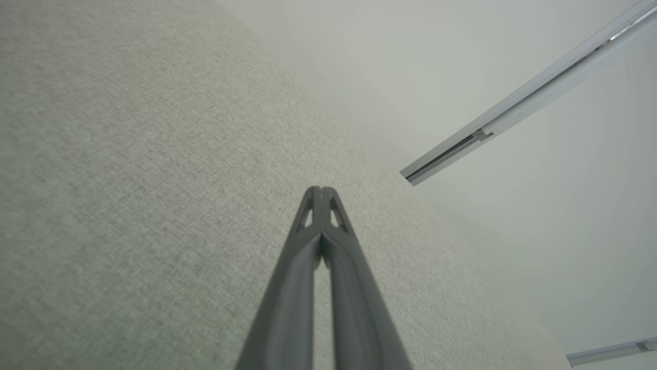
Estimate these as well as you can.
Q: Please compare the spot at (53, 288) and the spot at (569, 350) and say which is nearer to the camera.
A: the spot at (53, 288)
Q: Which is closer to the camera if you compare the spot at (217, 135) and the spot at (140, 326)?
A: the spot at (140, 326)
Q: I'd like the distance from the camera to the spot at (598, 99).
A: 552 millimetres
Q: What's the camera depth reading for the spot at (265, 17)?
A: 637 millimetres
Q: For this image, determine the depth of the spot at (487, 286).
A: 363 millimetres
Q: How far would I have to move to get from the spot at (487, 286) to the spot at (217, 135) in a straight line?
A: 407 millimetres
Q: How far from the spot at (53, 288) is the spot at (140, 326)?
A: 38 millimetres
